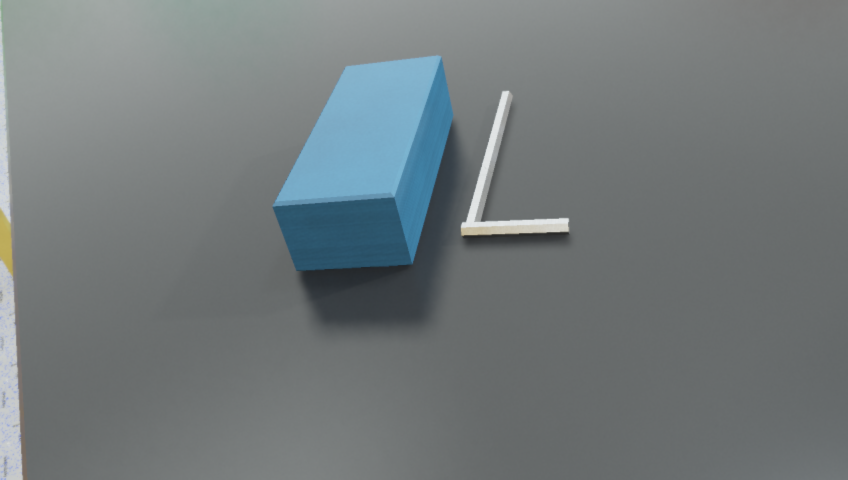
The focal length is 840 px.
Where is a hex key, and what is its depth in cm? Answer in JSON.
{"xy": [482, 189], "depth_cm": 24.5}
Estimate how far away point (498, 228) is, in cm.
22.9
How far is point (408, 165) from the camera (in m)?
0.230
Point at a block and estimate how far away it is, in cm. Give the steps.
Position in the image: (368, 168)
Edge pixels: (304, 145), (434, 181)
Size in pixels = √((434 - 304)² + (181 - 145)²) = 135 px
Actual size ≈ 4.0 cm
Distance = focal length × actual size / size in pixels = 840 × 4.0 / 135 = 24.9 cm
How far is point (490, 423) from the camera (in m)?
0.179
